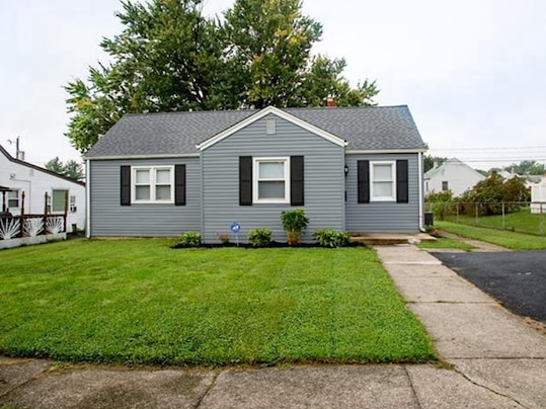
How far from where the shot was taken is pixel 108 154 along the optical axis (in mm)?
11923

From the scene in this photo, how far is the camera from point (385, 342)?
3031 millimetres

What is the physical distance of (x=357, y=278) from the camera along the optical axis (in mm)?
5308

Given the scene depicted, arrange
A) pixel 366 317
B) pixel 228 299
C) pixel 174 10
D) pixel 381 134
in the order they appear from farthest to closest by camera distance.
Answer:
pixel 174 10, pixel 381 134, pixel 228 299, pixel 366 317

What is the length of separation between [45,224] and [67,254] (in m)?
5.08

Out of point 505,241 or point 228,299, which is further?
point 505,241

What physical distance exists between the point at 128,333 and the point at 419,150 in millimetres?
9126

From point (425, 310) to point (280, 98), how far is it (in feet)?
61.0

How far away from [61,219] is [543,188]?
21.9 meters

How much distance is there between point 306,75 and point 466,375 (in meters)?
20.6

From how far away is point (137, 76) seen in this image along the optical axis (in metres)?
20.7

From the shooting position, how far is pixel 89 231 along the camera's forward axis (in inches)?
476

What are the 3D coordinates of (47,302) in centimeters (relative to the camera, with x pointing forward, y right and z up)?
(454, -276, -119)

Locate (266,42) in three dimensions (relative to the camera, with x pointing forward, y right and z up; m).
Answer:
(21.03, -0.34, 9.58)

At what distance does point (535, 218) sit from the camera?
15.6 m

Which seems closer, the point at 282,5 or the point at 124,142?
the point at 124,142

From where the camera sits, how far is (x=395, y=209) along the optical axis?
10455 mm

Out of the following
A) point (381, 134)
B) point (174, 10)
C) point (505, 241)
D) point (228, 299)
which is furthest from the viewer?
point (174, 10)

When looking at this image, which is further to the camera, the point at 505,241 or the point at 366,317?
the point at 505,241

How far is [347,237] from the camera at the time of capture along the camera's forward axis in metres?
8.80

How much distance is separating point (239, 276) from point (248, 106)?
17223mm

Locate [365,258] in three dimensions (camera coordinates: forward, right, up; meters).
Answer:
(6.99, 1.80, -1.05)

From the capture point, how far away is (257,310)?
13.1 feet
